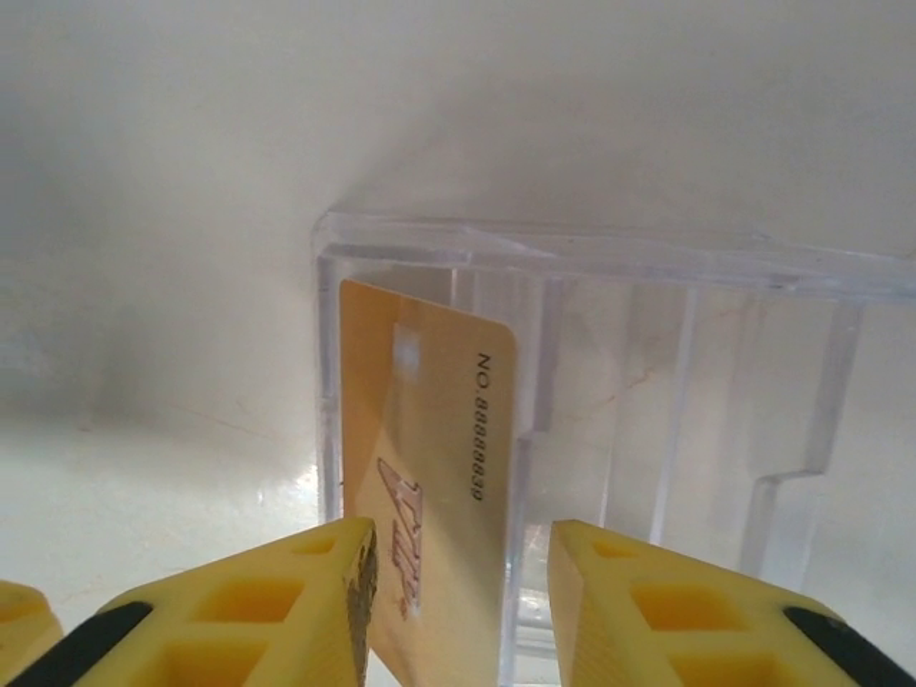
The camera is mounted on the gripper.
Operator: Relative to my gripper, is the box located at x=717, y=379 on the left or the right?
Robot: Right.
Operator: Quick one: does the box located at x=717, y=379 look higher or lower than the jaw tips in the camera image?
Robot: Higher.
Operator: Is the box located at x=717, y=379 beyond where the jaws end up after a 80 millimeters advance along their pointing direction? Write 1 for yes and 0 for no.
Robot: 0
